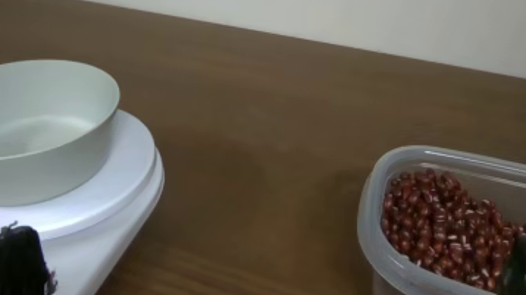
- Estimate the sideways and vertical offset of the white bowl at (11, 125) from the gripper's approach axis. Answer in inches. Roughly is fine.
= 8 to the left, 4 down
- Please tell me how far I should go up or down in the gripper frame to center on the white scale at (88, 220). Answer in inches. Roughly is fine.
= 5 down
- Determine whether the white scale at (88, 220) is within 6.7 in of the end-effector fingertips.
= No.
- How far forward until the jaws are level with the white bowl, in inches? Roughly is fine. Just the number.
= 9
